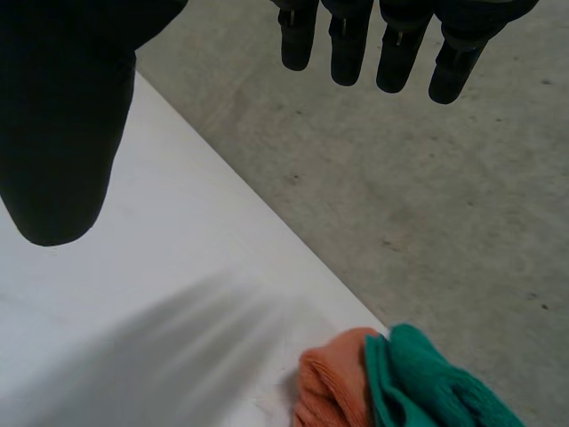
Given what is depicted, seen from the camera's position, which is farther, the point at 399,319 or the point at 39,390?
the point at 399,319

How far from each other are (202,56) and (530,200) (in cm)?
63.4

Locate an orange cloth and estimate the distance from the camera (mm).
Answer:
(329, 387), 254 mm

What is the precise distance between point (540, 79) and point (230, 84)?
1.679 feet

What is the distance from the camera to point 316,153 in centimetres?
63.4

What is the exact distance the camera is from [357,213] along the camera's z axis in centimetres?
61.8

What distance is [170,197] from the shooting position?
1.362 feet

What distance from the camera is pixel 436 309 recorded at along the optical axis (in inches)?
23.10

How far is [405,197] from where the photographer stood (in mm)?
589

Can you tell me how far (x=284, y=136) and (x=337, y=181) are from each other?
0.430 feet

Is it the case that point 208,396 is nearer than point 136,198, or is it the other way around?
point 208,396

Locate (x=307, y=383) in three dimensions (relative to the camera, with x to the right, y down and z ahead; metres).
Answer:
(0.019, 0.130, 0.261)

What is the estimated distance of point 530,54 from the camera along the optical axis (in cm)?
51.6

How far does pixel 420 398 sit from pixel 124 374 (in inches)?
7.11

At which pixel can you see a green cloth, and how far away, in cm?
(431, 387), 20.1 cm

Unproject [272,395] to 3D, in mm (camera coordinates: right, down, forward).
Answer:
(-7, 151, 285)

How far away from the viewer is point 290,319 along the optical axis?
1.302 ft

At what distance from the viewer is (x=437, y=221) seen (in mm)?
576

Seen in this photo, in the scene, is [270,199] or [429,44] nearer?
[429,44]
